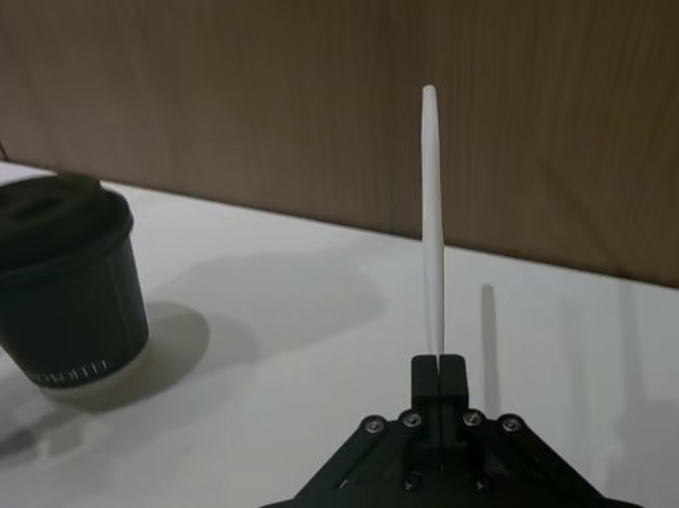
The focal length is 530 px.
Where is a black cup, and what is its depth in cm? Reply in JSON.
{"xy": [57, 294], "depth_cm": 25.1}
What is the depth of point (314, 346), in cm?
33.1
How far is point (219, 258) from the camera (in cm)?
41.6
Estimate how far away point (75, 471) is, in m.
0.256
